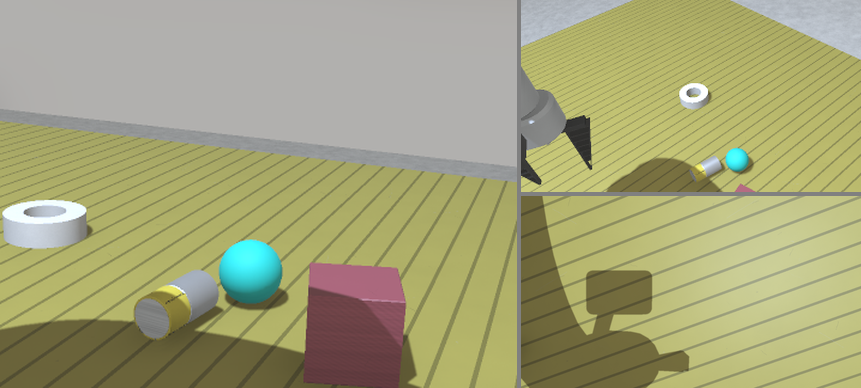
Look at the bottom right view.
- what depth is the point at 721,309 at
Report lengths in cm.
- Approximately 24.3 cm.
- distance from camera to the point at 543,283? Report lengths in cm.
- Approximately 24.8 cm.
- how far between the point at 626,297 and the point at 721,309
Report lengths in cm.
- Approximately 10.1 cm.
- Find the depth of the point at 804,248. Report lengths in cm.
- Approximately 23.6 cm.
- The point at 626,297: more than 40 cm from the lens or not?
- No.
- Looking at this photo, what's the depth of the point at 684,260? Report lengths in cm.
- Approximately 24.1 cm.
